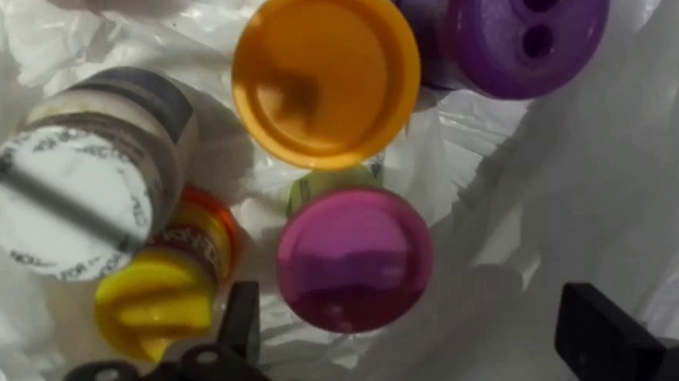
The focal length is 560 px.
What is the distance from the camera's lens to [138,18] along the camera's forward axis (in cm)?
18.7

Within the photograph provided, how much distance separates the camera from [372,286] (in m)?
0.178

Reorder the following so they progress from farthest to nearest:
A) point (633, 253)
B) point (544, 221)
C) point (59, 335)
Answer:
point (544, 221), point (633, 253), point (59, 335)

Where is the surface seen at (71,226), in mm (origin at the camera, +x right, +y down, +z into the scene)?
(-63, 9, 128)

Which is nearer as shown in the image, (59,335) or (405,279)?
(59,335)

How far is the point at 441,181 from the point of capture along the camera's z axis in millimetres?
222

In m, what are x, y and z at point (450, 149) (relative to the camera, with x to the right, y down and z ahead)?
(0.042, -0.015, 0.219)

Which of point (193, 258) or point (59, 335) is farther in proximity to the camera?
point (193, 258)

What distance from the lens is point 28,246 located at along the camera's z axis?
0.128 meters

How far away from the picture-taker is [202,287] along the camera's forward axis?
17.5 centimetres

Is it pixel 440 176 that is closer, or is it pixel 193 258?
pixel 193 258

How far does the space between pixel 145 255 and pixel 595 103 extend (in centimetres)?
16.8

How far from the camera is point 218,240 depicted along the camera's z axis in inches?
8.04

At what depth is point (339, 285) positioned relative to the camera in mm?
177

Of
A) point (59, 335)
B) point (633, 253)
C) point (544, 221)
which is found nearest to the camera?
point (59, 335)

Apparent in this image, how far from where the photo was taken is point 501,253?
21.2 cm

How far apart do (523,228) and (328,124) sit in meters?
0.095

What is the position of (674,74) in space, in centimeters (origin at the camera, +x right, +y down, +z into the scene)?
(11.0, -3.8, 19.6)

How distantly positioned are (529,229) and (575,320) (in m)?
0.062

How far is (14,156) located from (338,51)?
83 millimetres

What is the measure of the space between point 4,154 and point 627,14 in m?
0.197

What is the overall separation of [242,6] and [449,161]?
9.5cm

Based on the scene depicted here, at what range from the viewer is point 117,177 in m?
0.126
